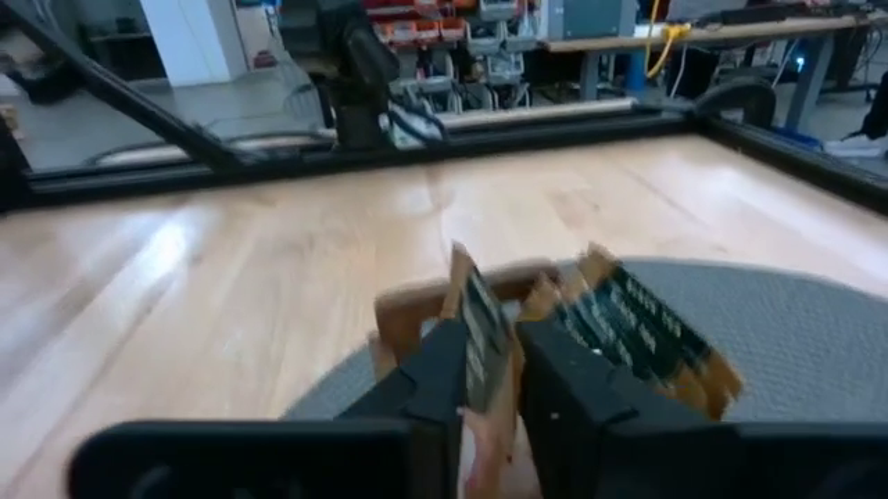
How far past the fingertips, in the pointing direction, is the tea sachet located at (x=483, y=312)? 0.019 m
